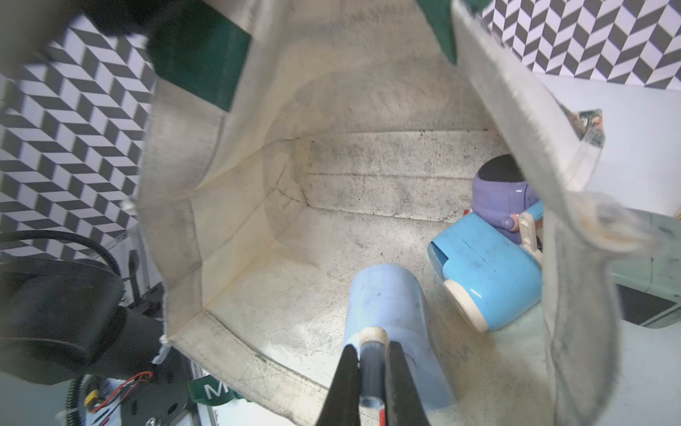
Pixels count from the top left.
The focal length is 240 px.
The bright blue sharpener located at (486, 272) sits 193mm from the camera.
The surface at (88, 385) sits 258mm from the camera.
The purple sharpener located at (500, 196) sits 212mm from the camera.
